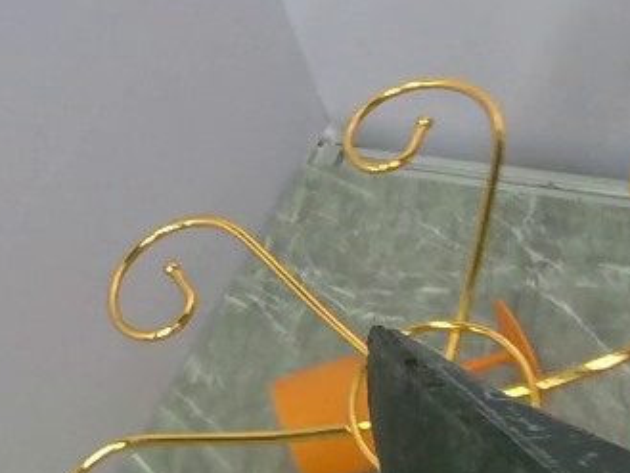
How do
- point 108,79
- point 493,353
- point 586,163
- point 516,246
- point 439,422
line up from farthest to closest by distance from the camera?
point 586,163 > point 516,246 > point 493,353 > point 108,79 > point 439,422

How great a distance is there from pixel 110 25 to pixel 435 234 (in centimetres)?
32.1

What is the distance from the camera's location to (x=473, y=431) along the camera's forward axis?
10.2cm

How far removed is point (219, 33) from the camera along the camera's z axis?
26.65 inches

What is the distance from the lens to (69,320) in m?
0.586

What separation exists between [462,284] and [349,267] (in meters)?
0.096

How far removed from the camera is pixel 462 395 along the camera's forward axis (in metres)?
0.112

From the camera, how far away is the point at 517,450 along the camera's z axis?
9.4 cm

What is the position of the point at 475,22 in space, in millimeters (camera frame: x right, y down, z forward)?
(121, -166, 675)

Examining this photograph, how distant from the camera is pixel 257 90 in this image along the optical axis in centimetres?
73.7

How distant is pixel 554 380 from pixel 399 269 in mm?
159

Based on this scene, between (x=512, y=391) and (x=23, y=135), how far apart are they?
381 mm

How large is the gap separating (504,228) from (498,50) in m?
0.142

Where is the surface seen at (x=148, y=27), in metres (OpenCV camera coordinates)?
(-0.123, -0.155, 0.603)

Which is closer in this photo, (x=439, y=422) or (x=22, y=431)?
(x=439, y=422)

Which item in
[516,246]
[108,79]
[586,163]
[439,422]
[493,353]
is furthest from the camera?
[586,163]

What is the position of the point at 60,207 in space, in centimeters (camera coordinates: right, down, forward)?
(-17.9, -2.0, 56.2)

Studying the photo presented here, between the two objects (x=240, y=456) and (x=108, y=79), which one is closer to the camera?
(x=108, y=79)

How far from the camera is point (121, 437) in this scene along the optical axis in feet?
2.147

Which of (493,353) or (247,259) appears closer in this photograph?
(493,353)

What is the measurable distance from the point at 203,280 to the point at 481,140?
0.915ft

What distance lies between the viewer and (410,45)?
720 mm

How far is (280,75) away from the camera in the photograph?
76.0 centimetres
